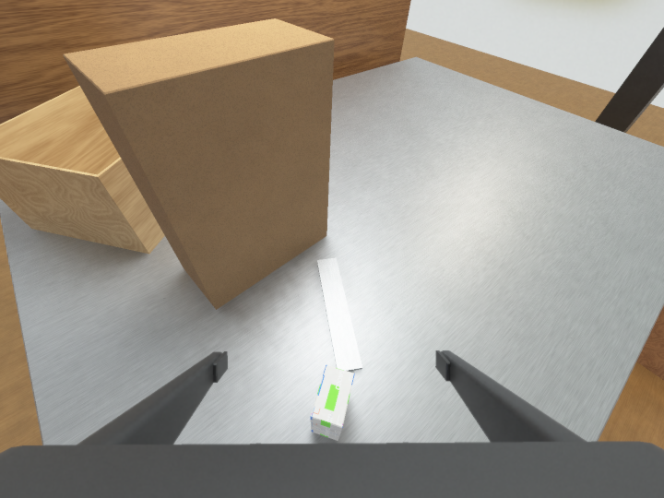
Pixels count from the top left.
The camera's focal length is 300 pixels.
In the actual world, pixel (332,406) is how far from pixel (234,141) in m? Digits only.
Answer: 0.233
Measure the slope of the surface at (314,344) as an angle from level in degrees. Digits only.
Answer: 0
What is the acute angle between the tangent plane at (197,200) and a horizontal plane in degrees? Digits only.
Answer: 90
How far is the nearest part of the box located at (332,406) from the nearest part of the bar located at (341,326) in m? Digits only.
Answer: 0.017
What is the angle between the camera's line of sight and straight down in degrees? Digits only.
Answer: 41
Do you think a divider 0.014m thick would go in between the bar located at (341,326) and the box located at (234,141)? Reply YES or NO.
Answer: YES
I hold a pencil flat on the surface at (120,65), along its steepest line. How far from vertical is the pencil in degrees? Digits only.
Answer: 90
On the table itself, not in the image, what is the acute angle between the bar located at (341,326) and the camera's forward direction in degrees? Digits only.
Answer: 13
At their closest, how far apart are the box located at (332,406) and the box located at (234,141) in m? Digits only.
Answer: 0.155
